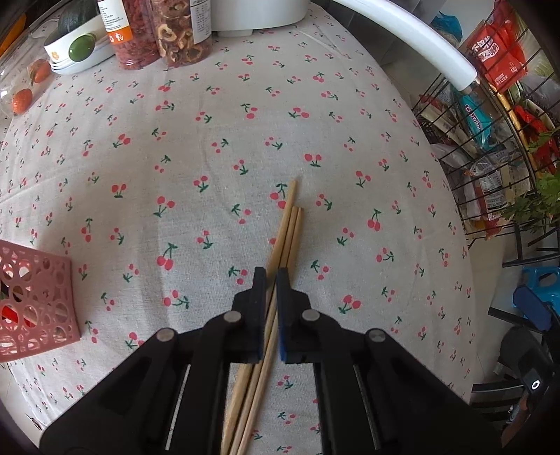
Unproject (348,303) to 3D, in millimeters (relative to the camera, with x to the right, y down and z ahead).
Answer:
(53, 57, 133)

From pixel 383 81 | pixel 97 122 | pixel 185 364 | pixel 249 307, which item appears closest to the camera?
pixel 185 364

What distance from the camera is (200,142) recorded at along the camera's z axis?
5.78 inches

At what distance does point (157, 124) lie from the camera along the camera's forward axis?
0.477ft

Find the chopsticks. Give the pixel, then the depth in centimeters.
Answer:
[287, 228], 13.9 centimeters

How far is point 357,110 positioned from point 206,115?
0.458ft

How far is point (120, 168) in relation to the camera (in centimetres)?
13.3

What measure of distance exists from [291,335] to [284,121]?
0.151 metres

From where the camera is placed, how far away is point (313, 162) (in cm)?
15.5

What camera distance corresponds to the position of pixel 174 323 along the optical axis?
116 mm

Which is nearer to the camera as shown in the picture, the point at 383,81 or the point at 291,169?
the point at 291,169

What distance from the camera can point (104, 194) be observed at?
0.416ft

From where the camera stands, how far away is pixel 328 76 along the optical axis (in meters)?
0.184

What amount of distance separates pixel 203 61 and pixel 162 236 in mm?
176

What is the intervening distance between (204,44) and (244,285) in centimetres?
22.4

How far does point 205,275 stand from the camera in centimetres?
12.6

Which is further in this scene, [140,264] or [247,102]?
[247,102]

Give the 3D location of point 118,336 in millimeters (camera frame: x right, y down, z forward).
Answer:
(-106, 81, 105)

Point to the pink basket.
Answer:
(35,300)
